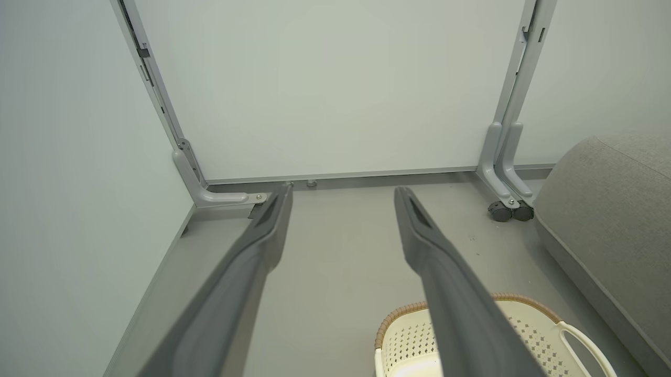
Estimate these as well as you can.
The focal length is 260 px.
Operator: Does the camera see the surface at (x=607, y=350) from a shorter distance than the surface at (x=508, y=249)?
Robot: Yes.
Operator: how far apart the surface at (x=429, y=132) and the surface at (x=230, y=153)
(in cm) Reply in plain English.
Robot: About 62.4 cm, straight-line.
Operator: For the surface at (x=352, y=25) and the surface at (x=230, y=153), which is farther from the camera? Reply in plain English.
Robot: Looks like the surface at (x=230, y=153).
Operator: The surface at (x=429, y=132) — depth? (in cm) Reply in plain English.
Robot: Around 79.9 cm.
